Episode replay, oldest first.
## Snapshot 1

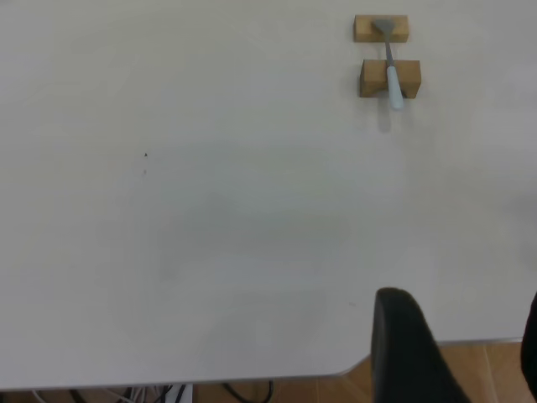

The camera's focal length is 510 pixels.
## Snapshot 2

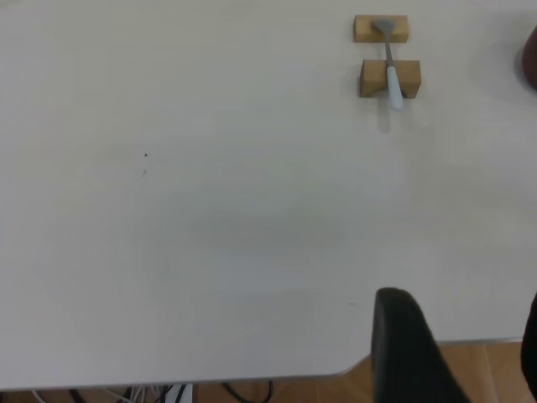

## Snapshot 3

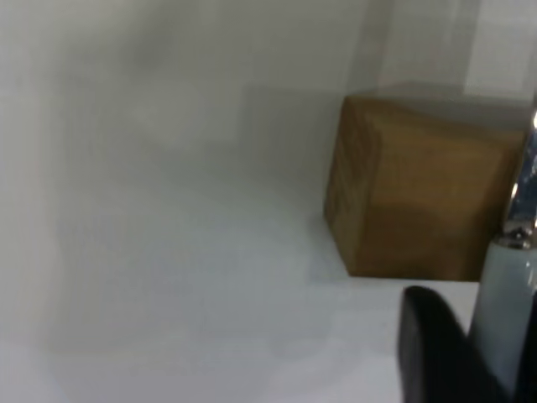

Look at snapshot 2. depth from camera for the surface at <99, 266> 504 mm
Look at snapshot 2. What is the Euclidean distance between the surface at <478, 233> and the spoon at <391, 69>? 198 mm
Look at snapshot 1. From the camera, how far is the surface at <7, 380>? 458 mm
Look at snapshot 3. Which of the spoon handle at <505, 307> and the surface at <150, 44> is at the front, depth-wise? the spoon handle at <505, 307>
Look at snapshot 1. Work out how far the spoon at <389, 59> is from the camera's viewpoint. 581 mm
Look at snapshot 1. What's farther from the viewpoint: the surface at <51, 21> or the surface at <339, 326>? the surface at <51, 21>
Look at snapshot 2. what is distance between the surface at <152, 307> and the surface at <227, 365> 90 mm
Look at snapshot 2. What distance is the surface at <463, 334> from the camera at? 468 mm
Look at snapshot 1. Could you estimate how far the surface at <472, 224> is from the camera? 516 mm
